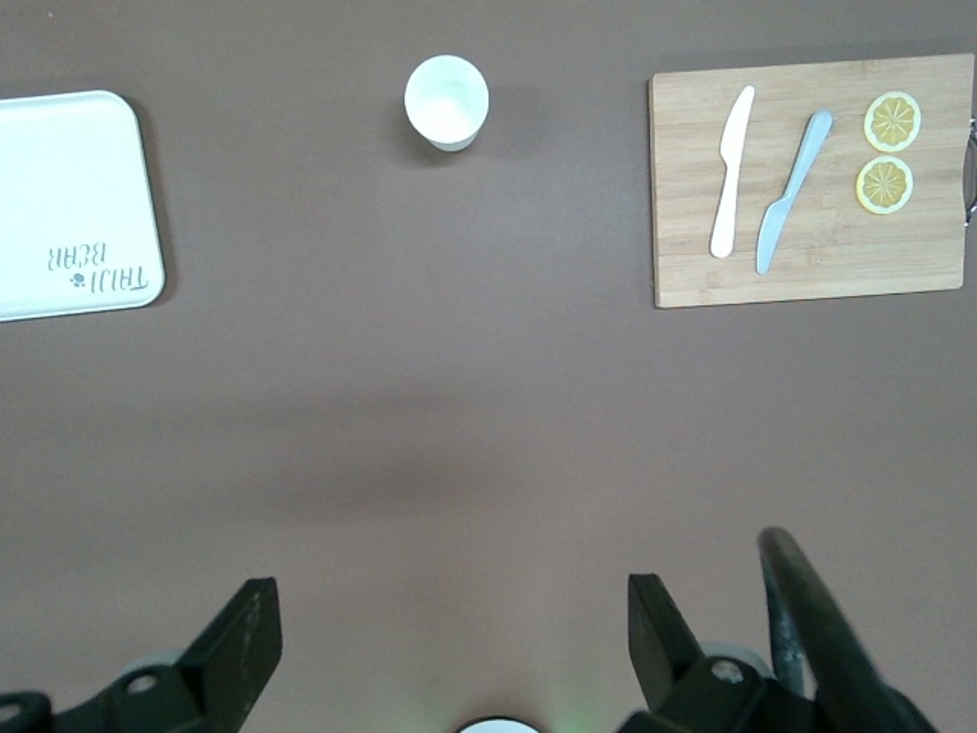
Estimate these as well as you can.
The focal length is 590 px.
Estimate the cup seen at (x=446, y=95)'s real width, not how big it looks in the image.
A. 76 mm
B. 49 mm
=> A.
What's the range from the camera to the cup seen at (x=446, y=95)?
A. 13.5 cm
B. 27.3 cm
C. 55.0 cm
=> C.
